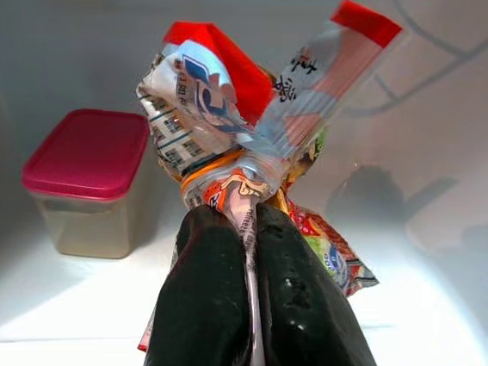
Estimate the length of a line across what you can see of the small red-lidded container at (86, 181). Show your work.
True span ≈ 6.4 cm
Edge pixels: (21, 173), (138, 189)
Span in the image = √((138 − 21)² + (189 − 173)²) = 118 px
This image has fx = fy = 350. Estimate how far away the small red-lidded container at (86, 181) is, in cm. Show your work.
Distance from the camera = focal length × true span ÷ span in the image = 350 × 6.4 ÷ 118 = 19.0 cm
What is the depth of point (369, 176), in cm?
27.1
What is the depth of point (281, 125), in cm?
9.1
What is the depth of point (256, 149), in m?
0.091
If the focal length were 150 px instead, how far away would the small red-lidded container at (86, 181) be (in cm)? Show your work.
Distance from the camera = focal length × true span ÷ span in the image = 150 × 6.4 ÷ 118 = 8.1 cm
